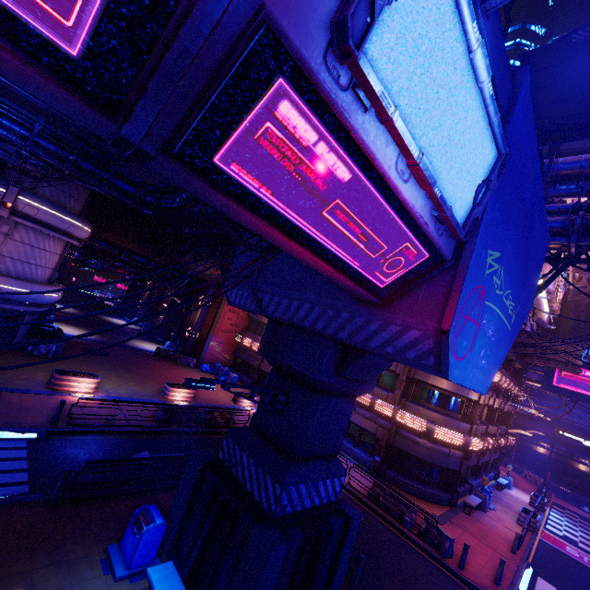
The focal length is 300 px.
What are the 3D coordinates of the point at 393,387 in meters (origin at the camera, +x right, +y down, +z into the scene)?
(7.22, 6.81, 21.69)

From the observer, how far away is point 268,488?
7520 millimetres

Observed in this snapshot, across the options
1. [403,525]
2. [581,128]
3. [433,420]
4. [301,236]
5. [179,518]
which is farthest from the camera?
[433,420]

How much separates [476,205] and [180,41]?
15.0ft

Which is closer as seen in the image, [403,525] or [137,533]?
[137,533]

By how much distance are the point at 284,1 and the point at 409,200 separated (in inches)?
102

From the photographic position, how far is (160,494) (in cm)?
1080

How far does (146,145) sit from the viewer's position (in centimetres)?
267

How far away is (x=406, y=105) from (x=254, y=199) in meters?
1.88

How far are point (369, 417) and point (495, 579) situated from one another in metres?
10.2

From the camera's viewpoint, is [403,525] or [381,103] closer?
[381,103]

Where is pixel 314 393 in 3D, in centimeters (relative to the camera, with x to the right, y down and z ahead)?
(54, 267, 802)

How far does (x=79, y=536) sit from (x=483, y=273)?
39.9ft

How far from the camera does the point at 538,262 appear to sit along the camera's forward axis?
9.86 metres

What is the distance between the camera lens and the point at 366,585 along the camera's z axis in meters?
10.3

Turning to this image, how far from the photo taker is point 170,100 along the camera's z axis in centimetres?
246

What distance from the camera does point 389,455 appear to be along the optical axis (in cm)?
2022

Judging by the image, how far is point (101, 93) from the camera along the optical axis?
238 centimetres

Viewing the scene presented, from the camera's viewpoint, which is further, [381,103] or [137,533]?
[137,533]

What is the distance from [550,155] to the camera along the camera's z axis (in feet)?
41.7

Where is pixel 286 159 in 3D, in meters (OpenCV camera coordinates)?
(-0.09, -1.46, 3.19)

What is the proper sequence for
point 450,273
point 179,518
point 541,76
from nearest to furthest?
1. point 450,273
2. point 179,518
3. point 541,76

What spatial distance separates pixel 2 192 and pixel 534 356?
4094 cm
